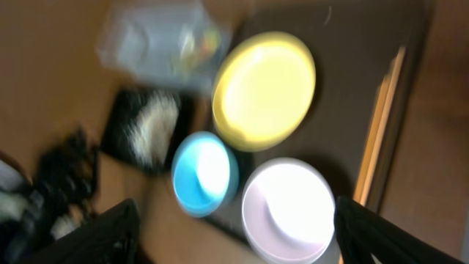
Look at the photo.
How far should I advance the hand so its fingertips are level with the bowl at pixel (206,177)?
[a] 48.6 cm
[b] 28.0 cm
b
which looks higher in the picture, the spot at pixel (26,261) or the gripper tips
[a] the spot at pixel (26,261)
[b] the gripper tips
b
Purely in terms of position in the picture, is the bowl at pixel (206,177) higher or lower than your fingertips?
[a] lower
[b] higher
b
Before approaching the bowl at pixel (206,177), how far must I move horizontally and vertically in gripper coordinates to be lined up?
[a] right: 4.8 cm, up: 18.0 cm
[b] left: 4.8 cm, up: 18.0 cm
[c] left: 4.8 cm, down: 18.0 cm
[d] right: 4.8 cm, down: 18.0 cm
c
